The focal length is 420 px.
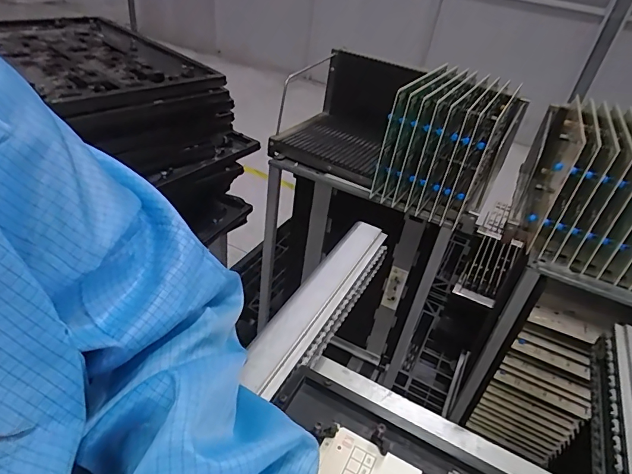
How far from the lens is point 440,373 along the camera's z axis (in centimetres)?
112.4

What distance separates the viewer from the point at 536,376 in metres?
0.798

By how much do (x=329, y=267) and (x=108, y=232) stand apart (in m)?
0.309

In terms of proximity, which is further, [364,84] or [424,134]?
[364,84]

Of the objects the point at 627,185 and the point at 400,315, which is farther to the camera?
the point at 400,315

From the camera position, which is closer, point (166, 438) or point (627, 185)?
point (166, 438)

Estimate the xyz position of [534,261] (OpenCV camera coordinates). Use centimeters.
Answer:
(31.7, 3.6, 61.4)

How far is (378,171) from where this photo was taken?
681 mm

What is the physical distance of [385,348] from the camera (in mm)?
1044

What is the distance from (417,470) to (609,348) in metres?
0.278

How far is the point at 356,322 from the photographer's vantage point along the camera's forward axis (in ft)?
3.497

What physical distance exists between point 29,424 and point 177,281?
0.104m

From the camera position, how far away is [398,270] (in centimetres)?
90.6

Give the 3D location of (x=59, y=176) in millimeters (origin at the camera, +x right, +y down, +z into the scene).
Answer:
(-128, -30, 211)

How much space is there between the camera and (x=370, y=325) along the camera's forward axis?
104.6 cm

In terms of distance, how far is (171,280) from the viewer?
26.6 cm

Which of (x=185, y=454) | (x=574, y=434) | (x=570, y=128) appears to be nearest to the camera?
(x=185, y=454)

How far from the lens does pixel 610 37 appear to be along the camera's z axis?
5.774ft

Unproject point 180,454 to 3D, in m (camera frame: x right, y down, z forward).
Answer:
(-0.061, 0.097, 0.190)

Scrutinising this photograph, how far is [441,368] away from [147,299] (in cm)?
103.7

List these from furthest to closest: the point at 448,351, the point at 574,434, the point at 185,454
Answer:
the point at 448,351 > the point at 574,434 > the point at 185,454

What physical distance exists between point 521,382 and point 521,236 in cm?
33.9

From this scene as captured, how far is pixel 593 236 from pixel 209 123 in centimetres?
55.6
